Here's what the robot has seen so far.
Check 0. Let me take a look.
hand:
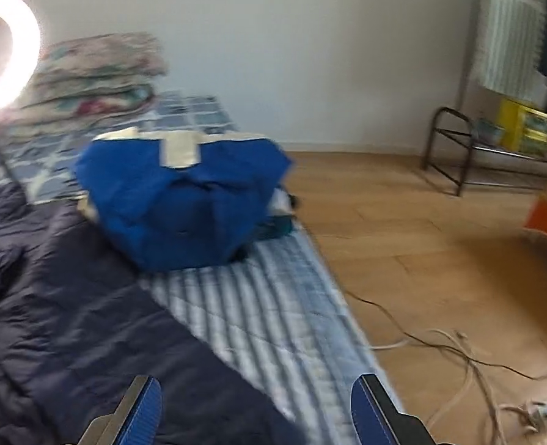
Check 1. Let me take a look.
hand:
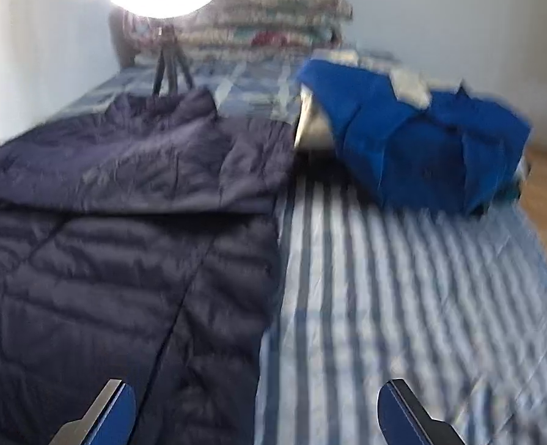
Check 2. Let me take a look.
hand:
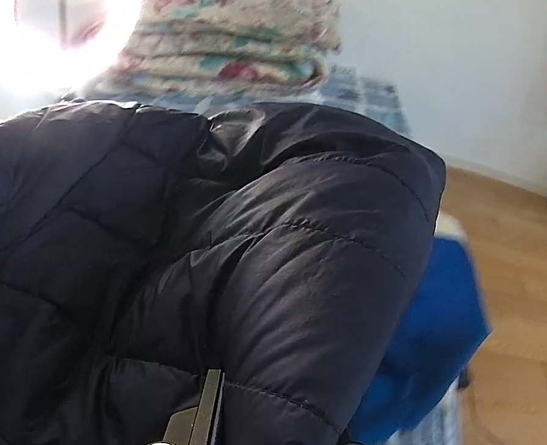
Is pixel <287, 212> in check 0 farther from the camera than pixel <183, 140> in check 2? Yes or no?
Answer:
Yes.
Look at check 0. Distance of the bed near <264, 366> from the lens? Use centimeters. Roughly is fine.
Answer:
37 centimetres.
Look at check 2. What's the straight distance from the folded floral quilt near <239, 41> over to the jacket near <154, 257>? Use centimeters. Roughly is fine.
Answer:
83 centimetres.
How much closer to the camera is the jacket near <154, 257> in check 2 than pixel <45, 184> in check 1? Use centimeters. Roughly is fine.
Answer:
30 centimetres.
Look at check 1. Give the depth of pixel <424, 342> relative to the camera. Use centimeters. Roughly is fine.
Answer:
28 centimetres.
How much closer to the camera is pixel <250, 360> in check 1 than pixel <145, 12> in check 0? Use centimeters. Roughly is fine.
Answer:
121 centimetres.
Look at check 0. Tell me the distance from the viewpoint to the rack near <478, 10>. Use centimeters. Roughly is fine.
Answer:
148 centimetres.
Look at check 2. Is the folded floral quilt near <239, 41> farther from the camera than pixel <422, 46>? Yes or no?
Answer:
No.
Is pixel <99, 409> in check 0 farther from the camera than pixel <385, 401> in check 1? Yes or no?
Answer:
Yes.
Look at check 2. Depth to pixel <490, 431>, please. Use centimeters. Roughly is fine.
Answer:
58 centimetres.
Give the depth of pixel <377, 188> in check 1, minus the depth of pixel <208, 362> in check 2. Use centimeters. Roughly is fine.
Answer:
29 centimetres.
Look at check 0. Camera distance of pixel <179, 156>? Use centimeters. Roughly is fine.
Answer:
57 centimetres.
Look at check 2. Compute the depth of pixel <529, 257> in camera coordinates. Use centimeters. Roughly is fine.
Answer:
102 centimetres.
